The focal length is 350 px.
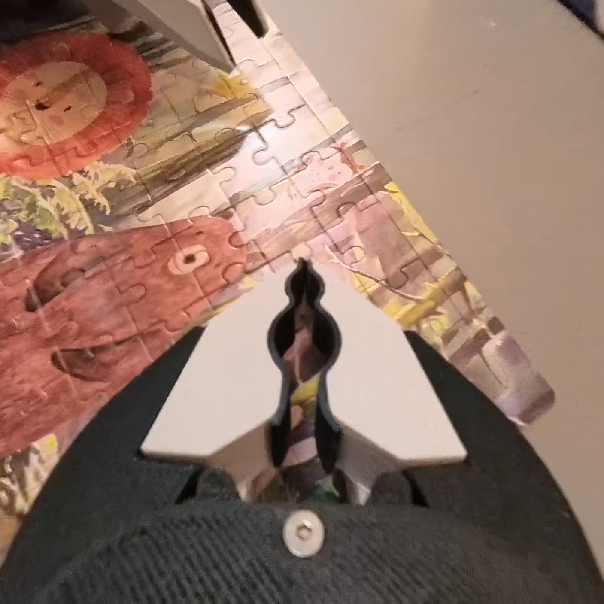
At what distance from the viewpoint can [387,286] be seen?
157 millimetres

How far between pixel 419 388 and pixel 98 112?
202mm

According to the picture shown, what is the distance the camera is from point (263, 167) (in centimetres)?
17.1

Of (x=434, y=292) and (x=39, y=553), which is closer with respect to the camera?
(x=39, y=553)

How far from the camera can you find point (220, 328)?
0.313 ft

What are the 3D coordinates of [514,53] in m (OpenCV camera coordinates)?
(0.123, -0.144, 0.195)

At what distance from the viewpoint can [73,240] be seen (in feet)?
0.520

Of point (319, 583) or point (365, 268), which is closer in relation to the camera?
point (319, 583)

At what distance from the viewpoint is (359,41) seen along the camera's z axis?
194 millimetres

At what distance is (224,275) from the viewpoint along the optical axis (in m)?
0.156

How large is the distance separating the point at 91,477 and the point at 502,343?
155 mm

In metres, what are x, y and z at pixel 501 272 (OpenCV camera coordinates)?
(0.094, -0.014, 0.161)

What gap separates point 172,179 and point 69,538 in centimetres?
15.2

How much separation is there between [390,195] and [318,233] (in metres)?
0.042

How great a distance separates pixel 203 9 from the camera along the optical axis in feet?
0.453

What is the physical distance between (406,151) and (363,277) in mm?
73

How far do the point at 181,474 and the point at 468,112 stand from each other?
0.697 feet

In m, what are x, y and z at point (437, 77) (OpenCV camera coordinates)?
(0.076, -0.126, 0.189)

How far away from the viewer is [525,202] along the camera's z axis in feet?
0.559

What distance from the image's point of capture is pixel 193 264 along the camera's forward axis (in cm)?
15.7

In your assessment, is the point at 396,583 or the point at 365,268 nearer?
the point at 396,583
